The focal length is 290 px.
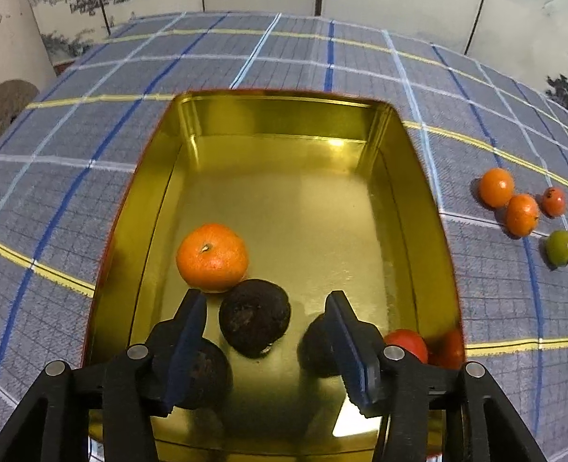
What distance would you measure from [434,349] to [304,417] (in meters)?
0.080

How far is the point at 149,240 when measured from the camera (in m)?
0.179

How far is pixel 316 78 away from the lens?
307 millimetres

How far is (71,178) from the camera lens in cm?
21.2

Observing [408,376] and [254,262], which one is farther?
[254,262]

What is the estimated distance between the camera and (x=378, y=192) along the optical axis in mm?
217

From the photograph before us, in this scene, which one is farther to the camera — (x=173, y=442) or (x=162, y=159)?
(x=162, y=159)

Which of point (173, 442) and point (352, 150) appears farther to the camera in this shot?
point (352, 150)

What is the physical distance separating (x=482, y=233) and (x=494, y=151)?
138mm

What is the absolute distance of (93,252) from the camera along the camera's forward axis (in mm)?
176

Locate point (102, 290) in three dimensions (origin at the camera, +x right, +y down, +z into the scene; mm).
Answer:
(-87, 30, 119)

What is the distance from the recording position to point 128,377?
0.063 metres

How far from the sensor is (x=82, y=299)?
0.158m

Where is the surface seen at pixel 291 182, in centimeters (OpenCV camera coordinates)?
(0.6, -3.6, 21.7)

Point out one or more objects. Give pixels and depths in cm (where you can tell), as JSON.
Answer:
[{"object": "red tomato", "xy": [407, 345]}, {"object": "gold tin", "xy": [418, 203], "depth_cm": 17.1}]

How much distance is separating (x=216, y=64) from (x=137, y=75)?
0.111 m

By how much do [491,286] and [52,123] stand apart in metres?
0.491

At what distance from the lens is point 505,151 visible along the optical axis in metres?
0.268
